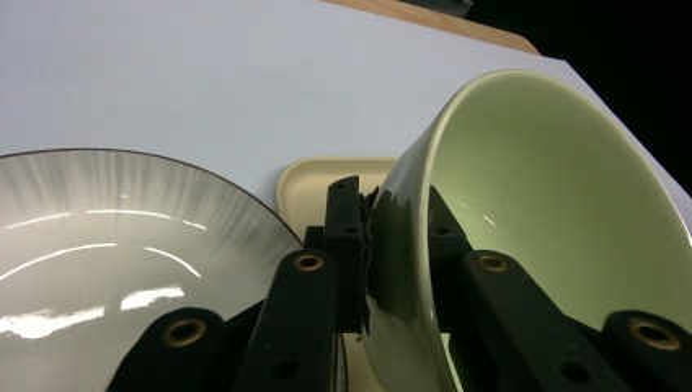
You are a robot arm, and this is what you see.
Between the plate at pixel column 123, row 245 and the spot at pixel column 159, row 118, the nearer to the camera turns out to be the plate at pixel column 123, row 245.
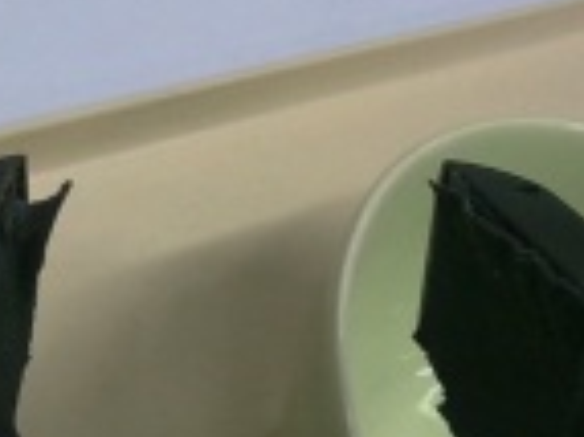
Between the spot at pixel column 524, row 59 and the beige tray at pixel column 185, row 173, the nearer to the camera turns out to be the beige tray at pixel column 185, row 173.
